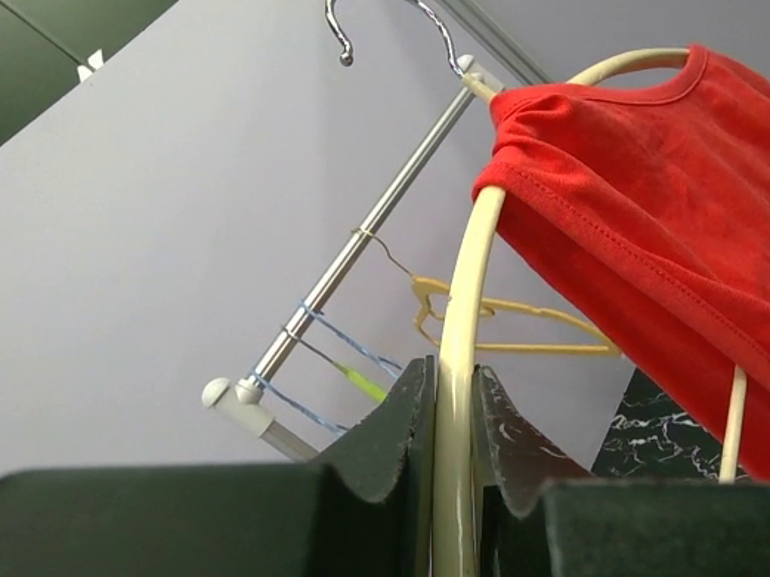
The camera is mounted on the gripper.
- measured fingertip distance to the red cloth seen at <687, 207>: 11.9 centimetres
